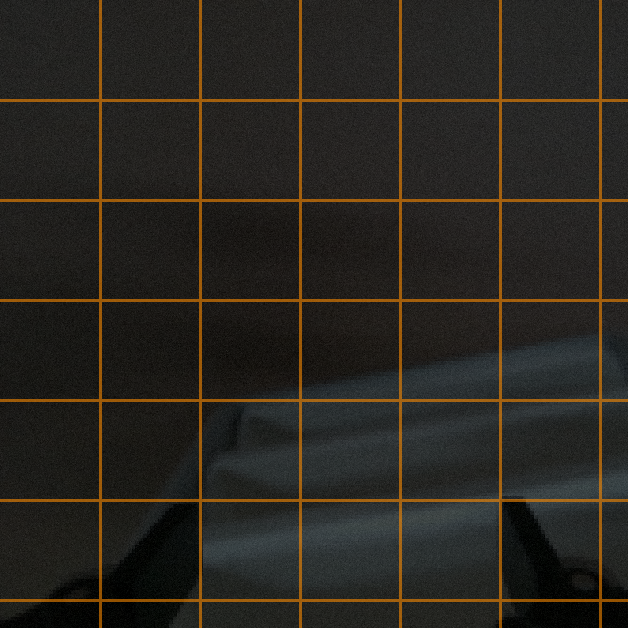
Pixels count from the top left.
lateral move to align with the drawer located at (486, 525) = Right: 53 mm.
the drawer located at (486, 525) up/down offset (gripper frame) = Down: 29 mm.
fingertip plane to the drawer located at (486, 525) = 48 mm.
